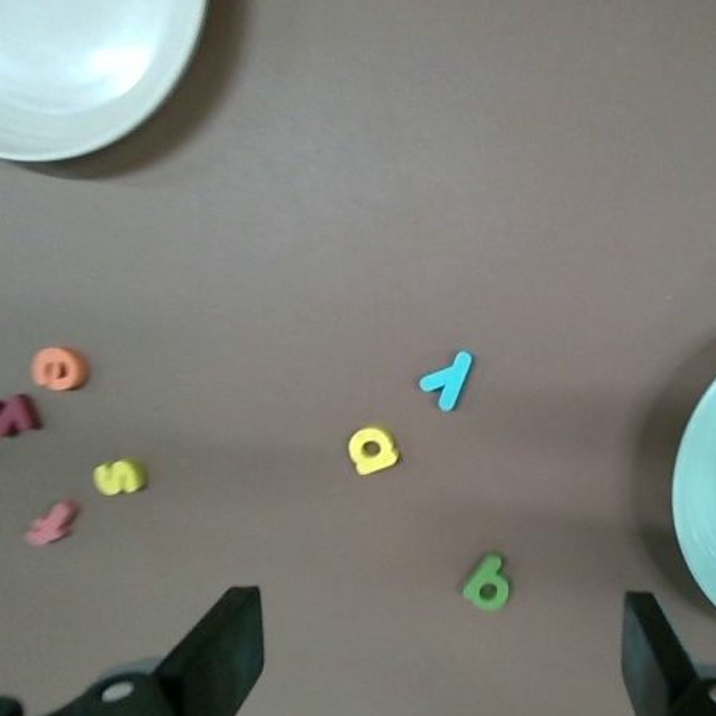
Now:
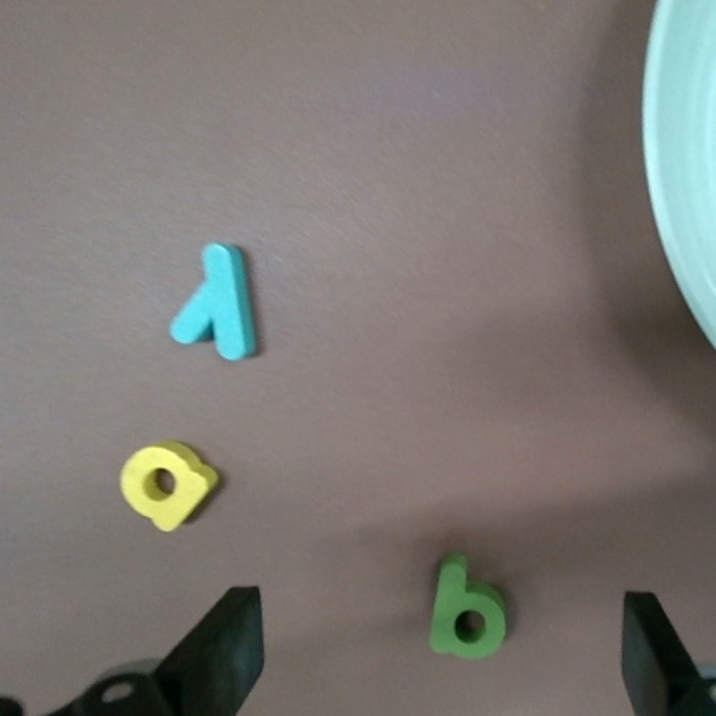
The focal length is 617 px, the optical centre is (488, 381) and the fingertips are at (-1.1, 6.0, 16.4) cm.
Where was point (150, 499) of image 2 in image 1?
[361, 454]
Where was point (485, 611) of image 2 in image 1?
[499, 587]
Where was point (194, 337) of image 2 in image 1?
[430, 389]
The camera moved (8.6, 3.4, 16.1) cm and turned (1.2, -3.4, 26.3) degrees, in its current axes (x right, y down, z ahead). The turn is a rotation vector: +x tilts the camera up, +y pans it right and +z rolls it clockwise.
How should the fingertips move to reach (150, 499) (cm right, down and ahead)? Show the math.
Same point in image 1: (361, 454)
Lens distortion: small
With the camera's turn undone = (361, 454) rotated by (-1.2, 3.4, -26.3) degrees = (445, 506)
Disparity in x = 445 − 150 = 295 px
Pixels from centre = 445 − 488 = -43 px
Depth = (focal length × move right − pixels from centre × move ahead) / disparity = (617 × 8.6 − (-43) × 16.1) / 295 = (5306.2 − (-692.3)) / 295 = 5998.5 / 295 = 20.3 cm
Right of the camera ≈ -11.3 cm
Down from the camera ≈ 3.9 cm
From the fingertips = (right, down, depth) − fingertips = (-11.3, 3.9, 20.3) − (-1.1, 6.0, 16.4) = (-10.2, -2.1, 3.9) cm
Between the fingers? no
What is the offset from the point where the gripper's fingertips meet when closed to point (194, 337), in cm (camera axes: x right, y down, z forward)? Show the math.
Same point in image 1: (430, 389)
Lens distortion: small
With the camera's turn undone = (430, 389) rotated by (-1.2, 3.4, -26.3) degrees = (478, 418)
Disparity in x = 478 − 194 = 284 px
Pixels from centre = 478 − 488 = -10 px
Depth = (focal length × move right − pixels from centre × move ahead) / disparity = (617 × 8.6 − (-10) × 16.1) / 284 = (5306.2 − (-161)) / 284 = 5467.2 / 284 = 19.3 cm
Right of the camera = (x − centre x) × depth / focal length = (194 − 488) × 19.3 / 617 = -9.2 cm
Down from the camera = (y − centre y) × depth / focal length = (337 − 381) × 19.3 / 617 = -1.4 cm
From the fingertips = (right, down, depth) − fingertips = (-9.2, -1.4, 19.3) − (-1.1, 6.0, 16.4) = (-8.1, -7.4, 2.9) cm
Between the fingers? no
